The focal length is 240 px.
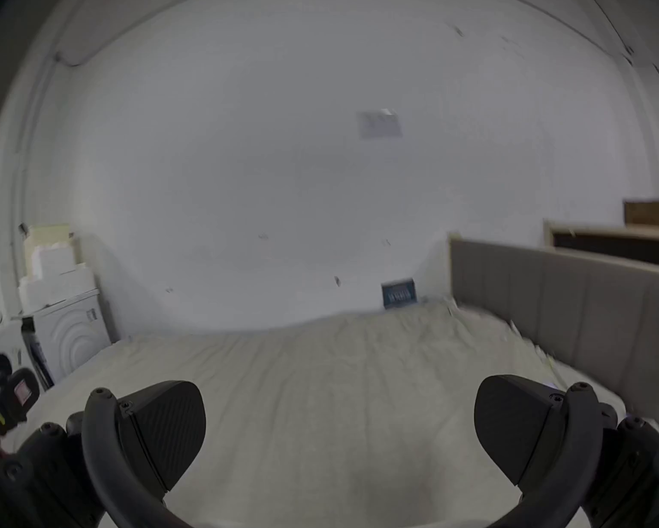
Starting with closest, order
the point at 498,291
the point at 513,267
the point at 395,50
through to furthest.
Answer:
the point at 513,267
the point at 498,291
the point at 395,50

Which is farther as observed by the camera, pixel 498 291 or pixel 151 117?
pixel 151 117

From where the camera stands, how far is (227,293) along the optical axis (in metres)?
1.24

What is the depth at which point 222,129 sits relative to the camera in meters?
1.12

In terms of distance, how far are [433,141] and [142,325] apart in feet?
6.85

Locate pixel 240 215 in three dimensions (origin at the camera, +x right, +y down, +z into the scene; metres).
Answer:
(-0.462, -0.245, 1.189)

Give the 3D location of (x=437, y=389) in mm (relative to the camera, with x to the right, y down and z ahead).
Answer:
(270, 321, 527)

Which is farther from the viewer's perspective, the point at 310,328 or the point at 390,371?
the point at 310,328

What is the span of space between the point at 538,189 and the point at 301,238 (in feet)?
5.14

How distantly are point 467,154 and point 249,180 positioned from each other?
1.21 m

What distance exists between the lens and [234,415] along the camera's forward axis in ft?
1.83

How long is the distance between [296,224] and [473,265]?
845mm

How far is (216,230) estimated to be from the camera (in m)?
1.20

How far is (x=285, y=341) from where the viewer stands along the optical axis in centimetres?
101.3

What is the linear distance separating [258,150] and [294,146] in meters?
0.19

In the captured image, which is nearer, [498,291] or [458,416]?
[458,416]

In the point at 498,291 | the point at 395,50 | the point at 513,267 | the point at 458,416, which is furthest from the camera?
the point at 395,50

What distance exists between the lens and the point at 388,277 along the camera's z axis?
4.059 ft

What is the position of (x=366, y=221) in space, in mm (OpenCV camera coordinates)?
(183, -213, 1199)

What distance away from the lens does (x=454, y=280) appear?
1088 mm

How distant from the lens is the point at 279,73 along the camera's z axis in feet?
3.56

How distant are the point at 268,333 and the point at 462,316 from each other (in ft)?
2.87

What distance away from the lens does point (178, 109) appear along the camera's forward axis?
3.600 ft
